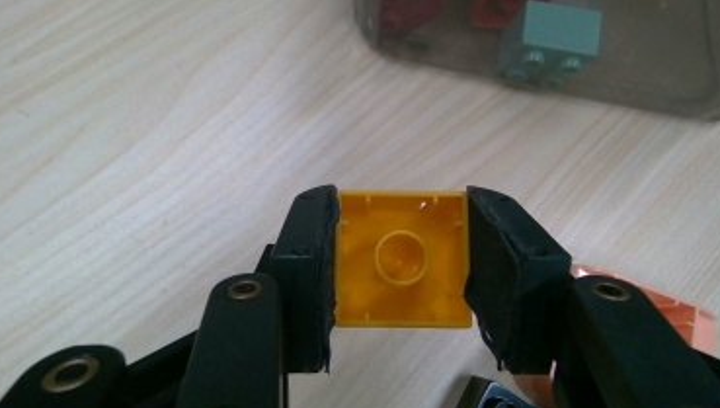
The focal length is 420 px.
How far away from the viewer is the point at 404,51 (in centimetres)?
20.3

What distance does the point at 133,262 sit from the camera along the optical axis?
16.7 cm

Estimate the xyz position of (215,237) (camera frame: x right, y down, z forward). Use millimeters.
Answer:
(-59, 13, 172)

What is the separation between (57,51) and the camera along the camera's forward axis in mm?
193

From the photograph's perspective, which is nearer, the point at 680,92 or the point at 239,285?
the point at 239,285

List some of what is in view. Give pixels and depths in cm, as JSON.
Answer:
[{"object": "salmon brick", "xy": [680, 309], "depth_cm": 15.1}, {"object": "yellow brick", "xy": [400, 258], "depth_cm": 10.3}]

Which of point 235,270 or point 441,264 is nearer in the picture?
point 441,264

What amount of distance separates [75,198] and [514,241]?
17.4 centimetres

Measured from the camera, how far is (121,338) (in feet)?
0.519

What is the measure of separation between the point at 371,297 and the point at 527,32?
0.433 feet

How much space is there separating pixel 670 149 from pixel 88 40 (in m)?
0.280

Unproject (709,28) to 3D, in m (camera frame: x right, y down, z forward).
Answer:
(0.186, -0.094, 0.221)

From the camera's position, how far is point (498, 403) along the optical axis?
0.459ft

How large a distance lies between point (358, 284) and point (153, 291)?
0.103 meters

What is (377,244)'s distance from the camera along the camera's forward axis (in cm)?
10.2

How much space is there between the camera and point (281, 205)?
178 millimetres

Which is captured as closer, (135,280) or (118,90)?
(135,280)

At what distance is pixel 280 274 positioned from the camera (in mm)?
77
